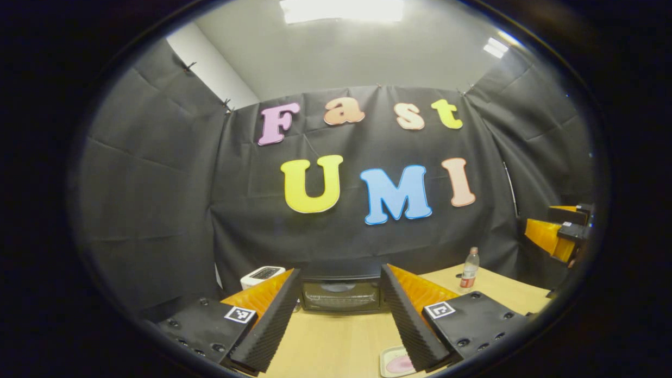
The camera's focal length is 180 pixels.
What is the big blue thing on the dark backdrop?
It is a large letter M.
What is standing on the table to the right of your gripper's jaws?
A plastic bottle.
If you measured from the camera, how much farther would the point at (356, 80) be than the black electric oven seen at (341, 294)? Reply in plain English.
It's 150.7 cm farther away.
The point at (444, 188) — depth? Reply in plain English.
Roughly 87.5 cm.
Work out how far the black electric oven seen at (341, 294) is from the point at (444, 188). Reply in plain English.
About 83.4 cm.
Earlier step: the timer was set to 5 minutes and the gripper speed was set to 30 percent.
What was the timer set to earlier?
5 minutes.
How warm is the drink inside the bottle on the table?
Can't tell from a photo.
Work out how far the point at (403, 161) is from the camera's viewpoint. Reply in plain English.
95.0 cm.
